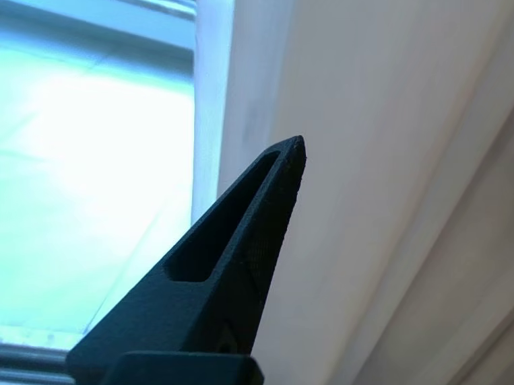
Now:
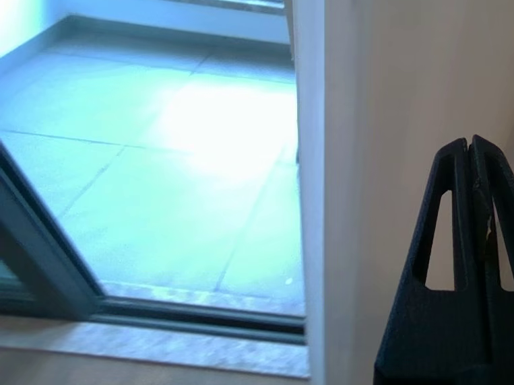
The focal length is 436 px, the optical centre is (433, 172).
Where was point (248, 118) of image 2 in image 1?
[150, 132]
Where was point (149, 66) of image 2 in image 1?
[34, 56]
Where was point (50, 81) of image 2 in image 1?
out of view
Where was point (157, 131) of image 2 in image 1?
[35, 136]
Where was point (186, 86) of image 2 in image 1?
[78, 86]
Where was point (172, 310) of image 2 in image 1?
[25, 358]
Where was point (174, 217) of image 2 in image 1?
[43, 241]
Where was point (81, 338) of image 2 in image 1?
out of view
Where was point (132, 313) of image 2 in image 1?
out of view
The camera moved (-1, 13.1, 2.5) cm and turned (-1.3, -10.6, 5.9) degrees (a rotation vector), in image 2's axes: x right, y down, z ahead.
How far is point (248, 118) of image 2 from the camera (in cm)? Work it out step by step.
Same point in image 1: (150, 132)
Lens distortion: small
With the camera's turn undone = (150, 132) rotated by (1.3, 10.6, -5.9) degrees = (250, 149)
Parallax in y = 149 - 118 = 31 px
Pixels from centre = 149 - 172 = -23 px
Depth = (focal length * move down - pixels from centre * move ahead) / parallax = (436 * 13.1 - (-23) * 2.5) / 31 = (5711.6 - (-57.5)) / 31 = 5769.1 / 31 = 186.1 cm
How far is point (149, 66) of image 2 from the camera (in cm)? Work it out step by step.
Same point in image 1: (34, 56)
Lens distortion: too large to triangulate
Depth ≈ 205.4 cm
